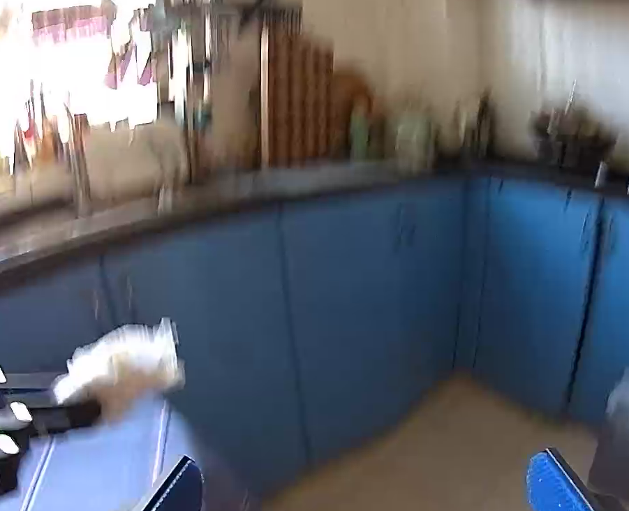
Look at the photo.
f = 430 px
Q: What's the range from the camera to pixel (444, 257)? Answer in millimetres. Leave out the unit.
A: 1310
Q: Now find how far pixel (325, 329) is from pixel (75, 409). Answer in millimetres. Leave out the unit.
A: 895
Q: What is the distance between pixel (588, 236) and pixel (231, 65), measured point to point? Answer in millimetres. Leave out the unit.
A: 1210
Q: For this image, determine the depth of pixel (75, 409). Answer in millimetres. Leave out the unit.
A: 162
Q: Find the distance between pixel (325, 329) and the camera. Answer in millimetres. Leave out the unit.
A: 1038
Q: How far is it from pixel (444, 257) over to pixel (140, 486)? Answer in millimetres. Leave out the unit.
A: 1139
